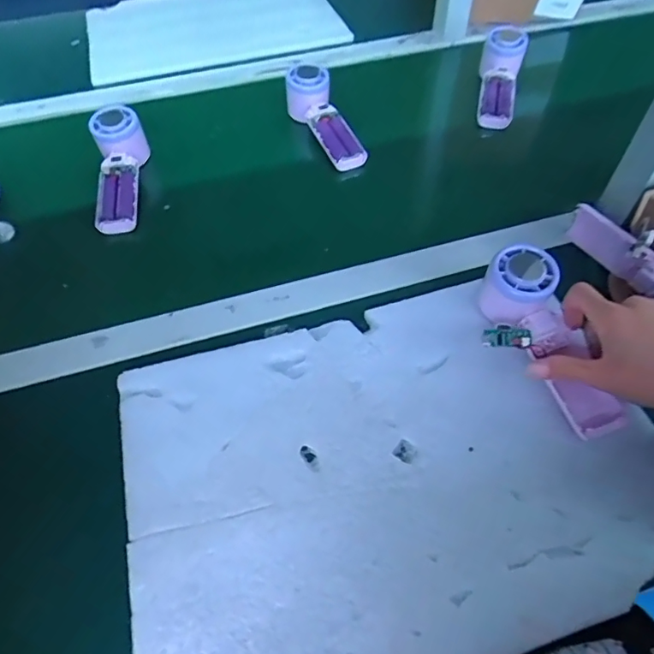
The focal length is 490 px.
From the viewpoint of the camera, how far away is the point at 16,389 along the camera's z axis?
43.2 centimetres

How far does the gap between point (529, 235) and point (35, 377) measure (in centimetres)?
50.9

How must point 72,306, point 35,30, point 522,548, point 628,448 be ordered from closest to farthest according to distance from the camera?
point 522,548 → point 628,448 → point 72,306 → point 35,30

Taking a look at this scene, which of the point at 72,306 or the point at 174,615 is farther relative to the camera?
the point at 72,306

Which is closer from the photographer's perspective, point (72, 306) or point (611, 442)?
point (611, 442)

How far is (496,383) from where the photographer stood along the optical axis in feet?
1.373

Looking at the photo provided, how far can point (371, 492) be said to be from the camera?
0.368 metres

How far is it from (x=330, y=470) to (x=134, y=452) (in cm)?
15.2

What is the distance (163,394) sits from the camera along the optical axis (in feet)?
1.349

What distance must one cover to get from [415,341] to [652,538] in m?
0.225

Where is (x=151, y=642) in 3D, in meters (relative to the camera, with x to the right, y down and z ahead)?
(-0.111, 0.201, 0.314)

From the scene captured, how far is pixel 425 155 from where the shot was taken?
0.917 m

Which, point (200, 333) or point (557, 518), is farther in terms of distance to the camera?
point (200, 333)

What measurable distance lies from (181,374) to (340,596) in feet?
0.700

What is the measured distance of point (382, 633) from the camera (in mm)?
314

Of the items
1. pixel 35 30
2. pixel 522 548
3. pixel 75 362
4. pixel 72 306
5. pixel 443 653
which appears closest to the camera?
pixel 443 653

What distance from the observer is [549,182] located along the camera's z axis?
3.169 feet

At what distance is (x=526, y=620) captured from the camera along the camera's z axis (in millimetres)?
316

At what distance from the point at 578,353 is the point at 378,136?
0.741 meters

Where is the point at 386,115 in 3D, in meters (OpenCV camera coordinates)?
(0.115, -0.409, 0.956)

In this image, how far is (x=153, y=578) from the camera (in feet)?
1.095

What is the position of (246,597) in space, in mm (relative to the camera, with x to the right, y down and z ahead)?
(-53, 180, 329)

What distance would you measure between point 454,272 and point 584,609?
12.23 inches
